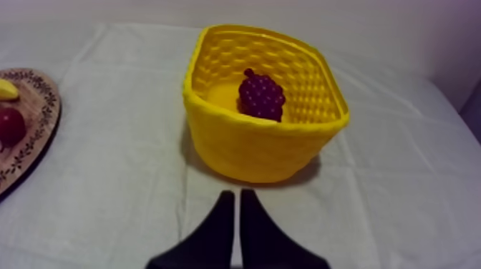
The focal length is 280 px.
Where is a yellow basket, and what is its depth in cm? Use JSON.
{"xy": [256, 149], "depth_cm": 27.0}
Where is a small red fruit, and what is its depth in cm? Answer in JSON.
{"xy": [12, 121], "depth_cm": 26.1}
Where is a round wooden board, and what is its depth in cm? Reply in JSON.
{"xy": [37, 104], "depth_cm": 32.3}
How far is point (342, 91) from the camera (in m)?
0.520
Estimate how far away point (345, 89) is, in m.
0.533
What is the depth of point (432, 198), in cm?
36.5
